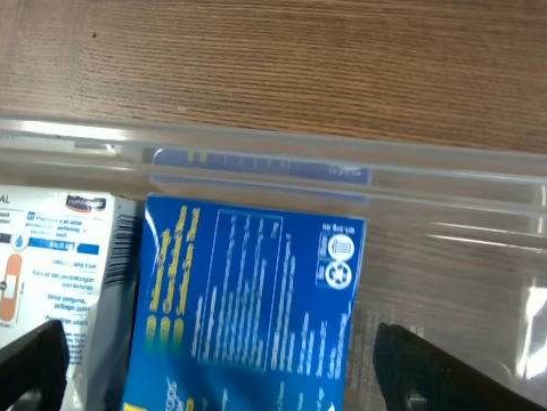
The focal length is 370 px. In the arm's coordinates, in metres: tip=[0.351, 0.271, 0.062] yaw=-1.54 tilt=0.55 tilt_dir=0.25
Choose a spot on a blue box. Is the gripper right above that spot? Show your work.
Blue box: pixel (250, 270)
Going straight down, the gripper lands at: (242, 316)
Gap right in the image ≈ 0.002 m
Gap up in the image ≈ 0.016 m
Image right, in the arm's axes = (cos(yaw), sin(yaw)) = (cos(-1.54), sin(-1.54)) = (0.031, -1.000)
Image up, in the arm's axes = (-sin(yaw), cos(yaw)) = (1.000, 0.031)
Move = gap right × image right + gap up × image up = 0.002 × (0.031, -1.000) + 0.016 × (1.000, 0.031) = (0.016, -0.002) m
Goal = tip + move = (0.351, 0.271) + (0.016, -0.002) = (0.367, 0.269) m
Distance to move = √(0.016² + (-0.002)²) = 0.016 m
Lined up (within 0.02 m)? 0.016 < 0.02, so yes
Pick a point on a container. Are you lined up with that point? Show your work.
Container: pixel (480, 273)
Going straight down, the gripper lands at: (242, 316)
Gap right in the image ≈ 0.094 m
Gap up in the image ≈ 0.013 m
Image right, in the arm's axes = (cos(yaw), sin(yaw)) = (cos(-1.54), sin(-1.54)) = (0.031, -1.000)
Image up, in the arm's axes = (-sin(yaw), cos(yaw)) = (1.000, 0.031)
Move = gap right × image right + gap up × image up = 0.094 × (0.031, -1.000) + 0.013 × (1.000, 0.031) = (0.016, -0.094) m
Goal = tip + move = (0.351, 0.271) + (0.016, -0.094) = (0.367, 0.177) m
Distance to move = √(0.016² + (-0.094)²) = 0.095 m
Lined up (within 0.02 m)? 0.095 ≥ 0.02, so no
